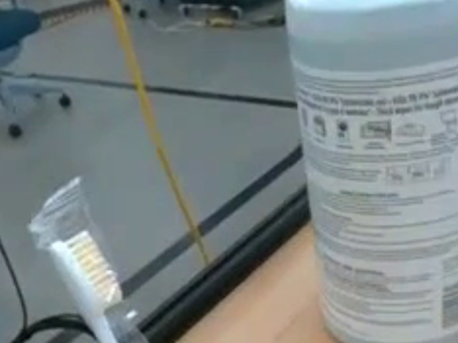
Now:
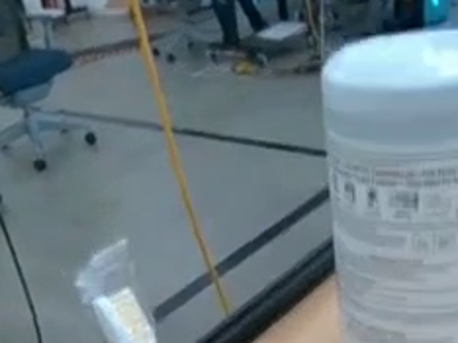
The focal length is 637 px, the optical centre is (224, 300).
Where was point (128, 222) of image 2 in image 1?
[106, 184]
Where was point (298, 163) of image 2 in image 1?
[277, 116]
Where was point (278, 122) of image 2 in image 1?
[256, 75]
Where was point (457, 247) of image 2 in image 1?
[432, 178]
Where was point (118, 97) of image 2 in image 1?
[91, 57]
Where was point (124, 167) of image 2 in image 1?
[100, 129]
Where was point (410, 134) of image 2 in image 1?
[378, 58]
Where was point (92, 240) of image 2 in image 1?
hidden
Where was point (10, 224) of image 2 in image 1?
out of view
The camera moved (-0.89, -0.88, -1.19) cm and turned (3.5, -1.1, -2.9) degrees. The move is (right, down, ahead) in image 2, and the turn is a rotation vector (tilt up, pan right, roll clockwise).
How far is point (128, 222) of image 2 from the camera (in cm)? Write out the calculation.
Same point in image 1: (106, 184)
Lens distortion: small
With the camera's turn undone = (106, 184) rotated by (-3.5, 1.1, 2.9) degrees = (125, 219)
Shift in x = 125 − 128 = -3 px, too small to triangulate
Depth by eye ≈ 274.5 cm
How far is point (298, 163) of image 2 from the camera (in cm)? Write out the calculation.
Same point in image 1: (277, 116)
Lens distortion: small
With the camera's turn undone = (277, 116) rotated by (-3.5, 1.1, 2.9) degrees = (297, 160)
Shift in y = 160 − 163 = -3 px, too small to triangulate
Depth by eye ≈ 294.5 cm
